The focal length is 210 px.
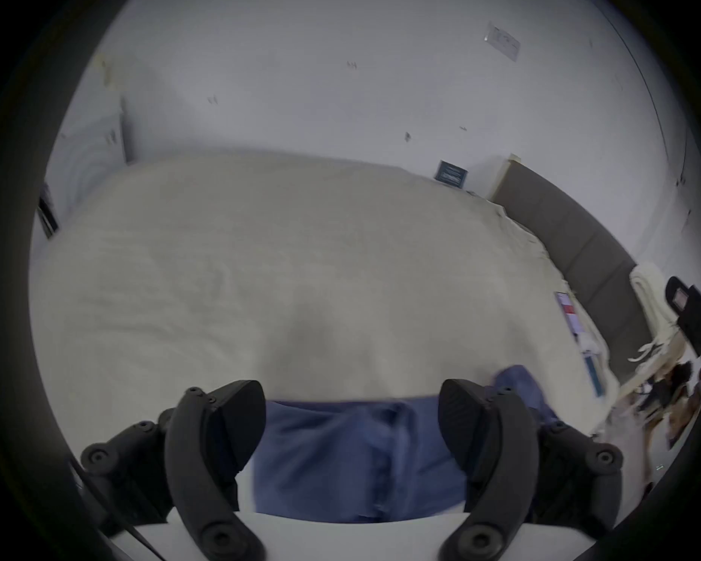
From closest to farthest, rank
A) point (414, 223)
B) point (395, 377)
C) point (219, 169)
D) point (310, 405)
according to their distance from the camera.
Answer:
point (310, 405) → point (395, 377) → point (414, 223) → point (219, 169)

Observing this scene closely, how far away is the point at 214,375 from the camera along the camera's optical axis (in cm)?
20.5

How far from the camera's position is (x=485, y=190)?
3.471 feet

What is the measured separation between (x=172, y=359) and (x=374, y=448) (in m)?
0.269

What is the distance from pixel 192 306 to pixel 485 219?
3.128 ft

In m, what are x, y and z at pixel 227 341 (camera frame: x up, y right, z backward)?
(-0.077, -0.159, -0.238)

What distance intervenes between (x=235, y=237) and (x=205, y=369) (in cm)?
25.1

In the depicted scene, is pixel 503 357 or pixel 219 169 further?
pixel 219 169

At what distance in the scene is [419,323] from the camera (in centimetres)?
32.4

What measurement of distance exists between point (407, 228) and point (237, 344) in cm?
45.1

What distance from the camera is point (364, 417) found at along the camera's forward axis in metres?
0.212

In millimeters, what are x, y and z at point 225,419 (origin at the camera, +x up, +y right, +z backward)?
(-53, -48, -60)

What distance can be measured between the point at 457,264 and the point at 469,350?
8.77 inches

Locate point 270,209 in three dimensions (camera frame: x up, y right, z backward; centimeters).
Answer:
(16.3, -18.3, -44.9)

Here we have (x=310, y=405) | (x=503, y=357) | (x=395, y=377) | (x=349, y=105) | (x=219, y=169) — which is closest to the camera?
(x=310, y=405)

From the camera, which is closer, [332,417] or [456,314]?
[332,417]

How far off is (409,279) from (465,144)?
100.5 cm

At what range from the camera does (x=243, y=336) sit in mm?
248

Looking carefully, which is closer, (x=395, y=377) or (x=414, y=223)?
(x=395, y=377)

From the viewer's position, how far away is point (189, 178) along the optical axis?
0.511 metres

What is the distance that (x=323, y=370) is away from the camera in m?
0.244

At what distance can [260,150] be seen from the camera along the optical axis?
2.855 ft

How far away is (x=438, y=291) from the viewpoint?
1.257 ft
